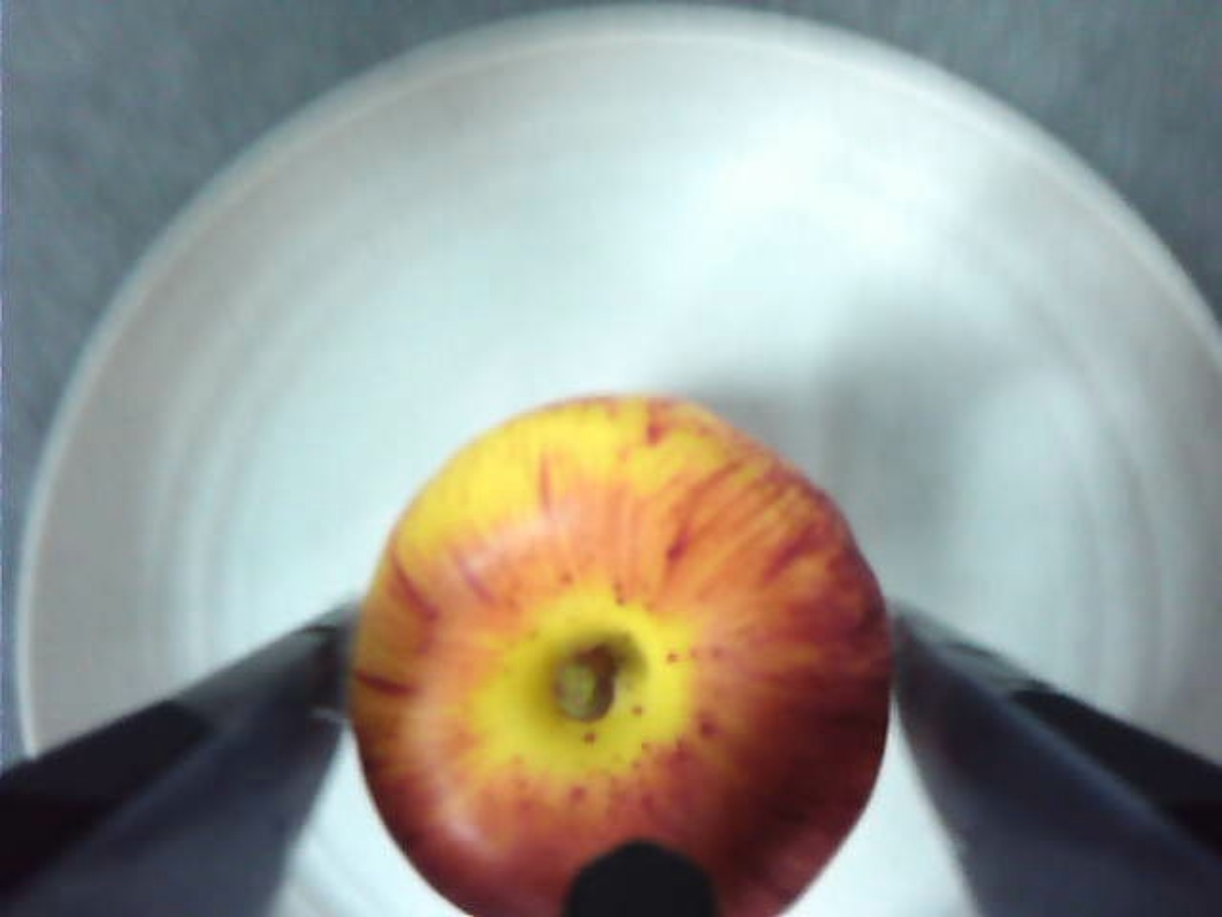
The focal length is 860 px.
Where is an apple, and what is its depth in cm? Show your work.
Location: (621, 755)
Edges: (352, 656), (888, 656)
Apparent span = 888 − 352 = 536 px
Real span ≈ 6.5 cm
Depth = focal length × real span / apparent span = 860 × 6.5 / 536 = 10.4 cm
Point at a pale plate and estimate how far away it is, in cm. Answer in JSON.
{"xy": [955, 344], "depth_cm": 16.0}
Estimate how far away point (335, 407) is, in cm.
17.2
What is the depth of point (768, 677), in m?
0.096
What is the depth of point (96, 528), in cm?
16.8
